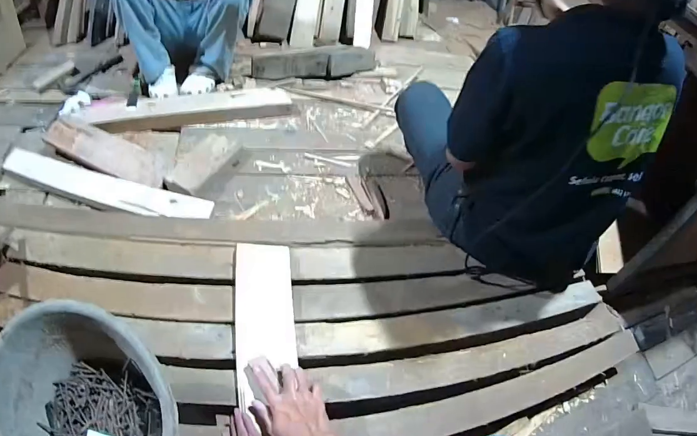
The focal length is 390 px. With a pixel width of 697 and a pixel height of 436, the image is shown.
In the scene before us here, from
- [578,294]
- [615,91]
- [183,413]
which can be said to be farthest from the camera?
[578,294]

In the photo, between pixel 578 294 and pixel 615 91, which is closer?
pixel 615 91

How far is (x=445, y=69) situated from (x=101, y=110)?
143.5cm

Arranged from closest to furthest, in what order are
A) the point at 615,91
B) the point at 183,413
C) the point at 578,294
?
the point at 615,91
the point at 183,413
the point at 578,294

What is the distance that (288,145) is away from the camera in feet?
3.792

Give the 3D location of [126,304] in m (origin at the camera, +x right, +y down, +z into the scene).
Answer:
(-0.414, 0.175, 0.620)

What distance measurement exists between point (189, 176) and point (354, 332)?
1.887 feet

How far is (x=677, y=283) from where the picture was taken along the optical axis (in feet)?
3.261

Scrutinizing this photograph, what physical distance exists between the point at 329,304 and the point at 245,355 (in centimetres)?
20.6

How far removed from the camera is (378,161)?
1.193 m

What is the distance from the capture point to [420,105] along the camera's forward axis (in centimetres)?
90.5

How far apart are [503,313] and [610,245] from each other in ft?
1.514

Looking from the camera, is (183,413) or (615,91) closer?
(615,91)

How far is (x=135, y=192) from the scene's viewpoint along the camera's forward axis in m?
0.862

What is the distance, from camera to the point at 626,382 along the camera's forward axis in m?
0.830

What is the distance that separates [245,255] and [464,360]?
482 mm

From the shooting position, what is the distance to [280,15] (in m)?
1.513

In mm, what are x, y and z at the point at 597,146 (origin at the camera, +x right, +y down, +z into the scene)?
(392, -102, 507)

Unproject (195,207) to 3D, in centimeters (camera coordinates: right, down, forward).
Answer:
(-36.3, -1.4, 86.1)

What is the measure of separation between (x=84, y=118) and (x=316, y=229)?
83.3cm

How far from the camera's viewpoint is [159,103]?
1.089 meters

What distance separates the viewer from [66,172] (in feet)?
2.777
